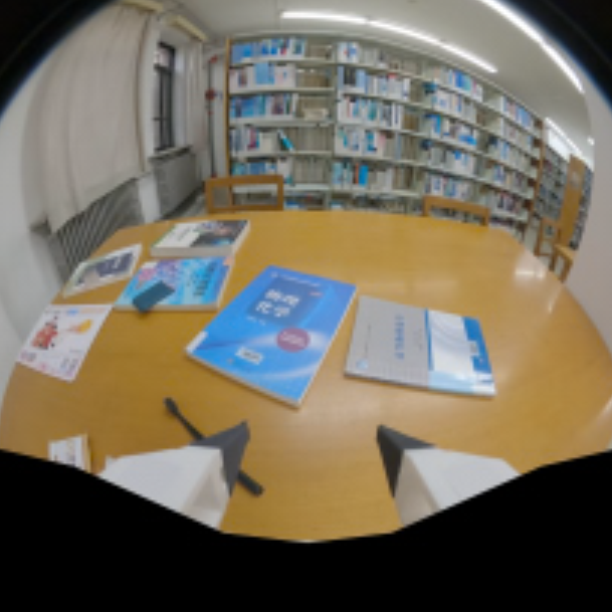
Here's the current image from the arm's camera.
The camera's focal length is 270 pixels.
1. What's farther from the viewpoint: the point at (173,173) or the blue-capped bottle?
Not in this picture.
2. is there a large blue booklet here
Yes.
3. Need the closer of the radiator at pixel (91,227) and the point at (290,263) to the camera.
The point at (290,263).
